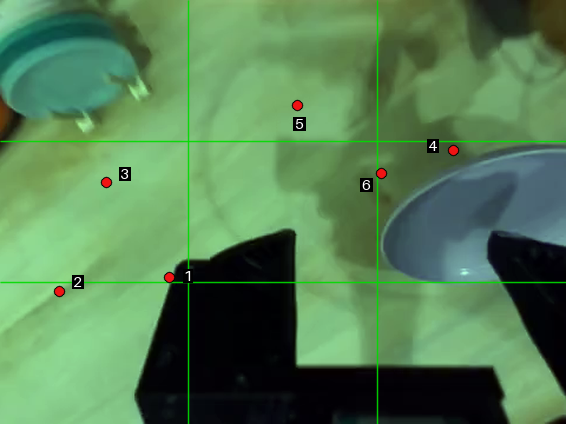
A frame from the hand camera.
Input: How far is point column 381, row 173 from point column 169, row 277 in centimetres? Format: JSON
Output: {"answer_cm": 26.5}
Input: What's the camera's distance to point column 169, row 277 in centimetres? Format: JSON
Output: {"answer_cm": 49.6}
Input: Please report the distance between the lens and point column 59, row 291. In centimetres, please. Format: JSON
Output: {"answer_cm": 51.2}
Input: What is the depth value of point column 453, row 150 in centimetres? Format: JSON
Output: {"answer_cm": 44.1}
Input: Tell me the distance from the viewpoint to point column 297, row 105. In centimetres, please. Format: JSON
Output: {"answer_cm": 44.8}
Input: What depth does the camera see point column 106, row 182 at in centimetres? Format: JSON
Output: {"answer_cm": 48.3}
